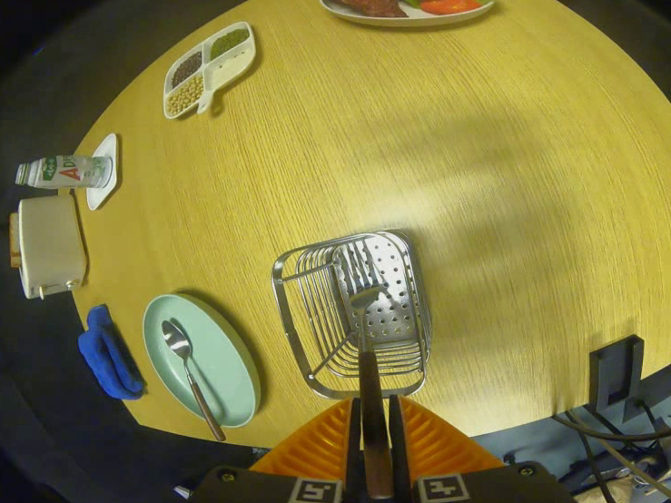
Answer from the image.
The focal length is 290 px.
If I'm looking through this camera, how far away is the surface at column 389, row 281? Tell me briefly. Close to 22.7 cm.
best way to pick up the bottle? Grip around its body, gently.
Of the spoon near column 185, row 369 and the surface at column 251, row 93, which sits deeper in the scene? Tell me briefly. The spoon near column 185, row 369, it's more distant.
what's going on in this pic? A gripper with orange fingers holds a utensil by its handle over a metal basket on a round wooden table, with dishes and kitchen items around it.
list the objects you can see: A metal wire basket, a fork, a spoon, an oval green plate, a divided dish of grains, a bottle, a toaster, a blue cloth and part of a plate of food.
I'm wondering how far the pale green plate near column 230, row 372 is from the surface at column 251, row 93. Tell me briefly. About 37.7 cm, straight-line.
Which is further into the scene, the fork near column 362, row 295 or the pale green plate near column 230, row 372? Tell me briefly. Probably the pale green plate.
